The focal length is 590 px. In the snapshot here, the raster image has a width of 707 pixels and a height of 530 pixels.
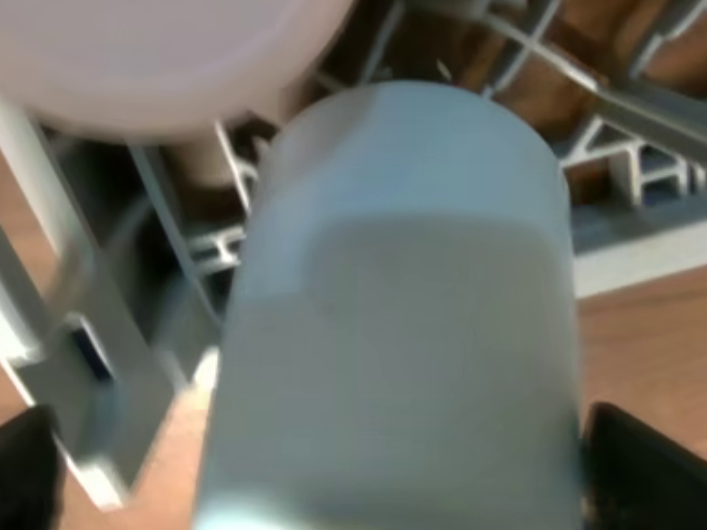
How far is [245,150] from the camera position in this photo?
194 mm

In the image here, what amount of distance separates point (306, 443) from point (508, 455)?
0.028 metres

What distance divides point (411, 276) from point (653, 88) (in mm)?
130

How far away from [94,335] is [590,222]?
16.2 centimetres

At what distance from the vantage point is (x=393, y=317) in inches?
3.47

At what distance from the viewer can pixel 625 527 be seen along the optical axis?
0.285 feet

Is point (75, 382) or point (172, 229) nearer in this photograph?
point (75, 382)

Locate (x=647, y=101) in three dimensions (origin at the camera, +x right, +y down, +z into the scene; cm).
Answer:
(8.3, -4.6, 16.8)

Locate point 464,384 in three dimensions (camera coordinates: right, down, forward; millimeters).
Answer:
(16, 17, 85)

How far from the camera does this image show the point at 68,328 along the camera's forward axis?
12.9 cm

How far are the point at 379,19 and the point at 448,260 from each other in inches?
4.67

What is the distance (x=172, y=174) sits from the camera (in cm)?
20.1

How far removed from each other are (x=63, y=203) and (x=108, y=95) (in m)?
0.084

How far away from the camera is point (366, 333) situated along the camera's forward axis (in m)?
0.087

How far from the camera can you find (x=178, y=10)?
0.063m

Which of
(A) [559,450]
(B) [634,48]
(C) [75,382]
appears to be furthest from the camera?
(B) [634,48]

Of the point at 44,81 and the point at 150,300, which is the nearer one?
the point at 44,81

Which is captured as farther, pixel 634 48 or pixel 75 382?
pixel 634 48

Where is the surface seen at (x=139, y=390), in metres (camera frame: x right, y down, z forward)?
(-0.054, 0.031, 0.148)

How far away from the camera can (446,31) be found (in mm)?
188

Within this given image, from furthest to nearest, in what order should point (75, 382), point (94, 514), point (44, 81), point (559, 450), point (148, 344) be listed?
point (94, 514), point (148, 344), point (75, 382), point (559, 450), point (44, 81)

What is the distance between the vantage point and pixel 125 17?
0.063 meters
